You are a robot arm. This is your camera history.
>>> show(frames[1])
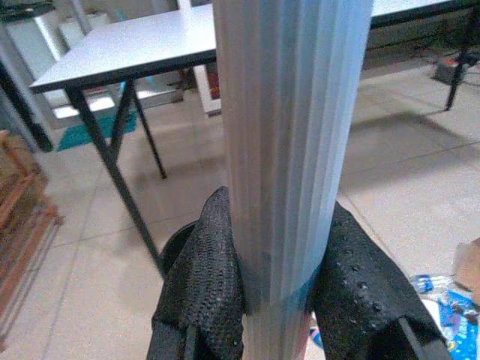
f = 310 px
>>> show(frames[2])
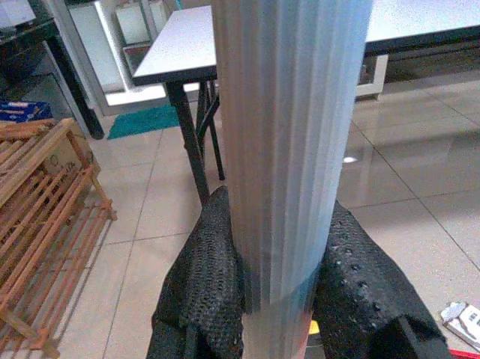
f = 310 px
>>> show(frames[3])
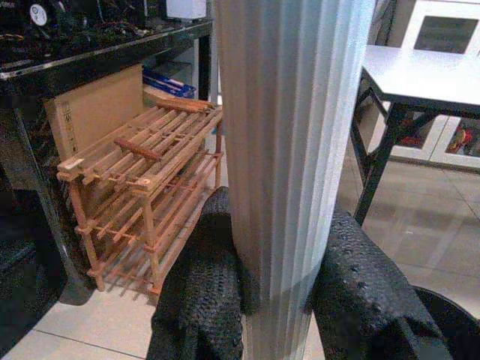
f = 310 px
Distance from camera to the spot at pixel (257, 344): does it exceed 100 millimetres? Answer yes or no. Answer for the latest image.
no
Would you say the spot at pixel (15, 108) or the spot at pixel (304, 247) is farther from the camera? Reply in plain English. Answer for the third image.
It would be the spot at pixel (15, 108).
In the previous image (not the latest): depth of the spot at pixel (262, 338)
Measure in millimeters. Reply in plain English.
It's 85 millimetres away.
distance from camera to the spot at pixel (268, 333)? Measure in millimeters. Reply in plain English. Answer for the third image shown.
The spot at pixel (268, 333) sits about 80 millimetres away.
